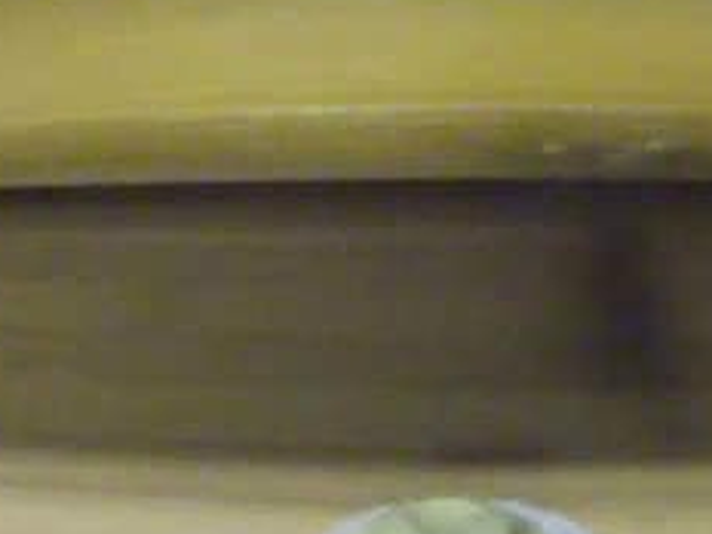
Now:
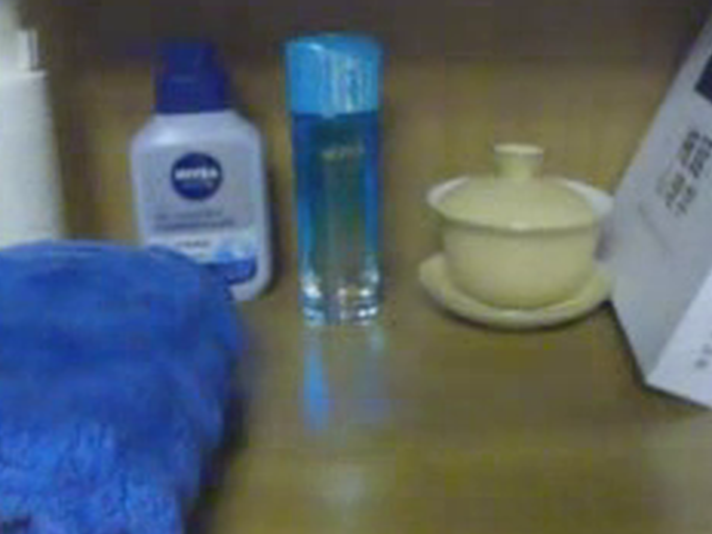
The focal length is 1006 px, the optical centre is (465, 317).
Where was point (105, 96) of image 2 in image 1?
out of view
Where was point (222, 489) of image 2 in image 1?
out of view
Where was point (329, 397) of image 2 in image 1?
out of view
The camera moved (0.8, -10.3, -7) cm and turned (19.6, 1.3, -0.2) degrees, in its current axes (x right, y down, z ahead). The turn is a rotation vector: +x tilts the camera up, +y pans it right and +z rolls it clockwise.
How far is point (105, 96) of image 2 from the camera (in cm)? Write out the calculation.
Match in image 1: out of view, so can't triangulate
Estimated depth ≈ 48.2 cm
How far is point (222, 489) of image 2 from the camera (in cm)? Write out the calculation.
Match in image 1: out of view, so can't triangulate
Estimated depth ≈ 31.6 cm
